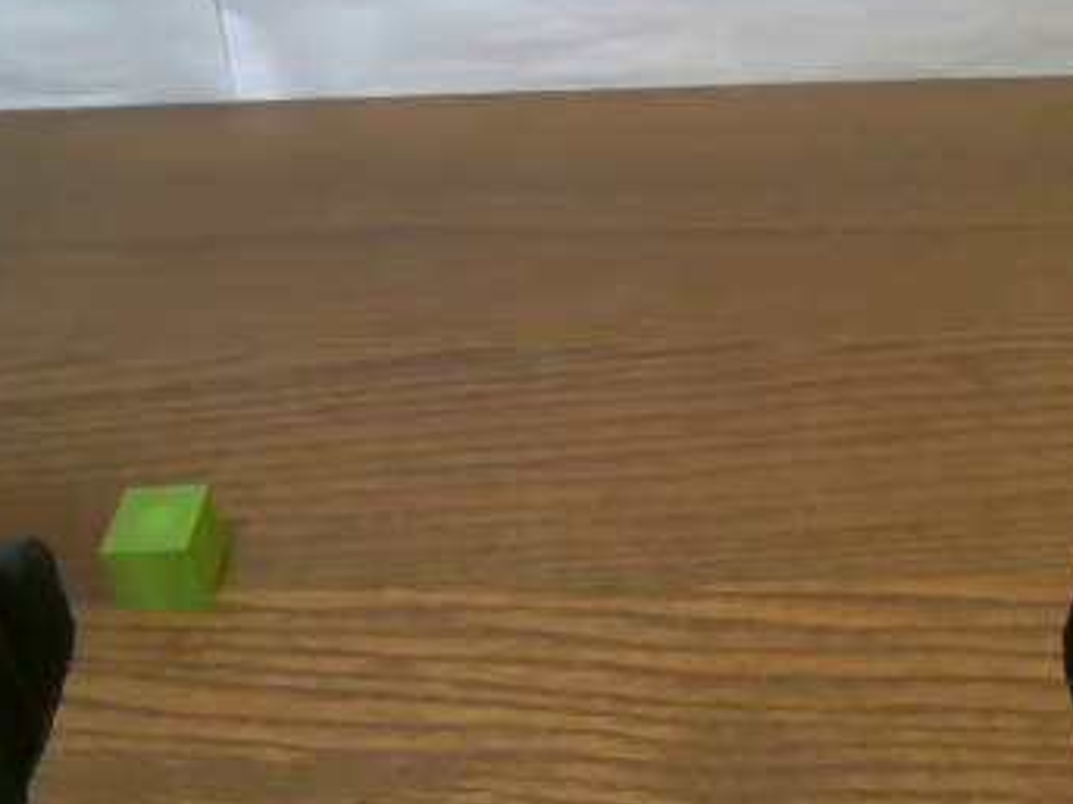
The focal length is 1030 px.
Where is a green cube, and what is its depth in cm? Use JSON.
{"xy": [167, 536], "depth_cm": 30.9}
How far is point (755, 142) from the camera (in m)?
0.57
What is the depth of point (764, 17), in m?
0.61
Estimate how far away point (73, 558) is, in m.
0.34
